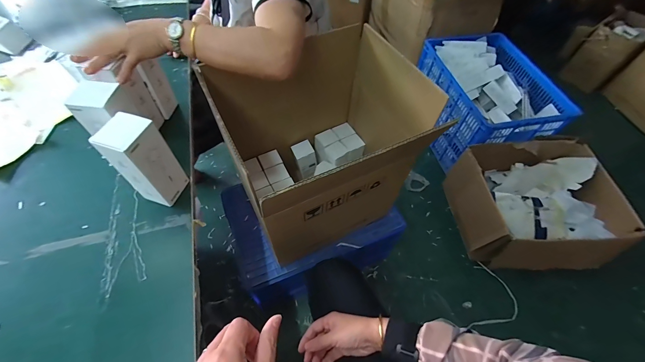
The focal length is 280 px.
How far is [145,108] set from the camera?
1.896 feet

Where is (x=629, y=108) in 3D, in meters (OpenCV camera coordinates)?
(2.010, -0.474, 1.803)

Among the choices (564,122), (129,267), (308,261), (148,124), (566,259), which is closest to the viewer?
(148,124)

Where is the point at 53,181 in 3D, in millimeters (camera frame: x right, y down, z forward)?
(-532, 1, 544)

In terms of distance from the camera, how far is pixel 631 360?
1037mm

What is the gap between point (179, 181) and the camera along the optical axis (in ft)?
1.754

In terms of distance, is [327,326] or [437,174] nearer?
[327,326]

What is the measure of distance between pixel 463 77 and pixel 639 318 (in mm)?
1278

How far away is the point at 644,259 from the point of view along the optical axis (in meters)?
1.095

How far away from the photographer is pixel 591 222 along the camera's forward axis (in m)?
1.171

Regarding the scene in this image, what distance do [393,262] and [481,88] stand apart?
3.469 ft

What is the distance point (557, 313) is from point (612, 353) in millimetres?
213

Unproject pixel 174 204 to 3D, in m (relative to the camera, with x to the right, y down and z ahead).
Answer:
(-0.286, 0.046, 0.531)

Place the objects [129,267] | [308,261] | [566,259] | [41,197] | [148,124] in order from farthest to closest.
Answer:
[566,259] → [308,261] → [41,197] → [129,267] → [148,124]

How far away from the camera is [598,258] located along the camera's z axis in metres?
1.105

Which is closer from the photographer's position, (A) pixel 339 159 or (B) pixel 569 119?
(A) pixel 339 159

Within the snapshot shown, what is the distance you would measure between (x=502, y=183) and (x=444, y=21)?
2.893ft

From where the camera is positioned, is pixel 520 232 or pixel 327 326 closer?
pixel 327 326

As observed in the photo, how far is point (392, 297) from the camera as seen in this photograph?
3.763 ft

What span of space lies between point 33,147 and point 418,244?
1285mm

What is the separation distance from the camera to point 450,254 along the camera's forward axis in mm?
1248

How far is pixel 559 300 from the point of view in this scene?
44.49 inches

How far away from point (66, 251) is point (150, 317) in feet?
0.639
